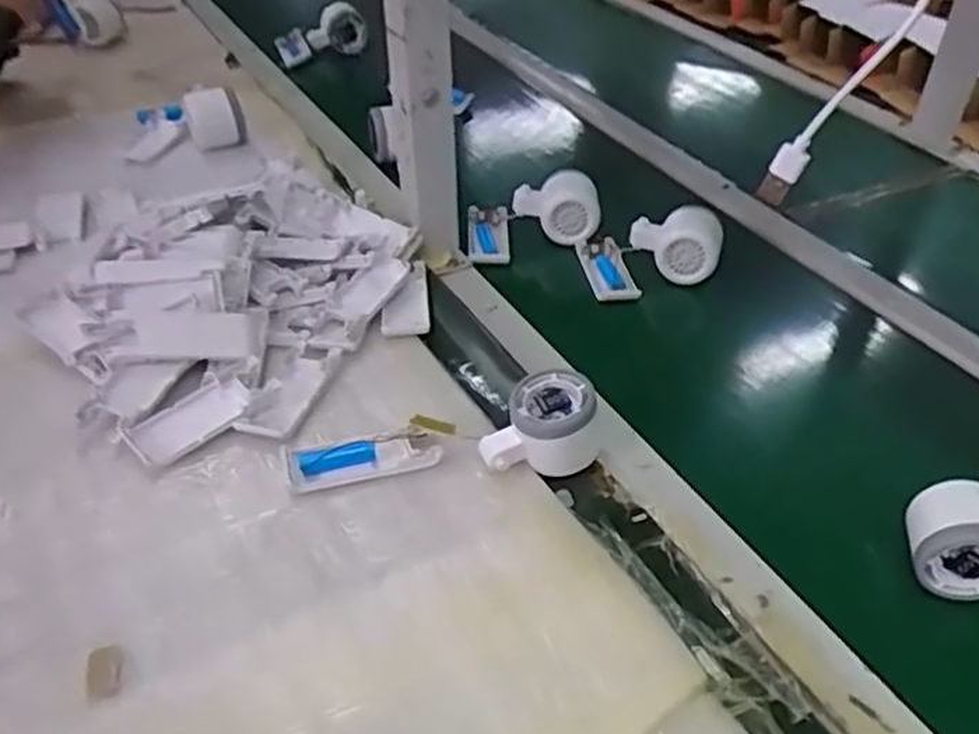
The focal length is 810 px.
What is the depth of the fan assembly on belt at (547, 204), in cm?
78.9
